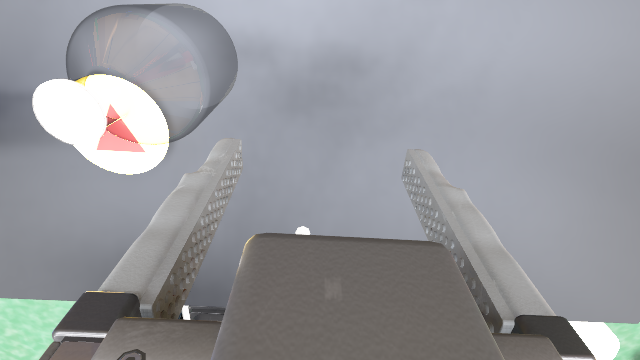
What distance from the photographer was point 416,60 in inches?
12.20

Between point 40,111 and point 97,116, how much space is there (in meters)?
0.03

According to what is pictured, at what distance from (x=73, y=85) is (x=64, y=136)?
1.09 inches

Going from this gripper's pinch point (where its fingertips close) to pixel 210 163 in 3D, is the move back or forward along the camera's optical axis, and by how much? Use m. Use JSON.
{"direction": "back", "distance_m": 0.031}

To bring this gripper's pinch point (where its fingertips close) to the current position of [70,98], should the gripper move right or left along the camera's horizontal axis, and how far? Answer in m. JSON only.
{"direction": "left", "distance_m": 0.117}

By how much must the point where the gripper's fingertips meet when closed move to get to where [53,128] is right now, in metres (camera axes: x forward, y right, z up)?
(-0.007, -0.130, 0.014)

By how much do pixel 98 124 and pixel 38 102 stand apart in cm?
2.7

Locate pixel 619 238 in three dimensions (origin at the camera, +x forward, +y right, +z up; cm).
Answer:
(40.9, 36.5, -7.1)

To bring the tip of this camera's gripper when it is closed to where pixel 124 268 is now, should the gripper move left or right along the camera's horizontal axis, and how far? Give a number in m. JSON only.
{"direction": "left", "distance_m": 0.051}

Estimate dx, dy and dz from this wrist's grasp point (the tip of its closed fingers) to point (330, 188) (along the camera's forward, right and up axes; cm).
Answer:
(20.5, 1.0, -2.0)

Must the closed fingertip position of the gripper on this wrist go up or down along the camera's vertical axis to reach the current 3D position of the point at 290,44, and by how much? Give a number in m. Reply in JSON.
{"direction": "up", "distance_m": 0.112}

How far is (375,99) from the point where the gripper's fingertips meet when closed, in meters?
0.18

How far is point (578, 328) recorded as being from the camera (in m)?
1.30

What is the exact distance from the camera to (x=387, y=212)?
15.31 inches

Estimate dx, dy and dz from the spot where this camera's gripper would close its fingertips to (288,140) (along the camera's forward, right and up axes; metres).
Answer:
(0.178, -0.034, 0.030)

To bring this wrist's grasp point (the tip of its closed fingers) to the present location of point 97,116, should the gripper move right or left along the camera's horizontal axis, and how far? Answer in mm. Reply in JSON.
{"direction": "left", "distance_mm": 107}

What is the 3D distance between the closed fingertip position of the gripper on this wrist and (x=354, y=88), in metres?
0.17

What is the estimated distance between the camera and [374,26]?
0.30m

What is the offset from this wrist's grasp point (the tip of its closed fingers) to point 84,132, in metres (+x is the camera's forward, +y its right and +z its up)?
(-0.006, -0.116, 0.012)

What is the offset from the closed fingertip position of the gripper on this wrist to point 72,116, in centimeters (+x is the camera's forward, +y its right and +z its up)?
(-1.0, -11.9, 1.9)
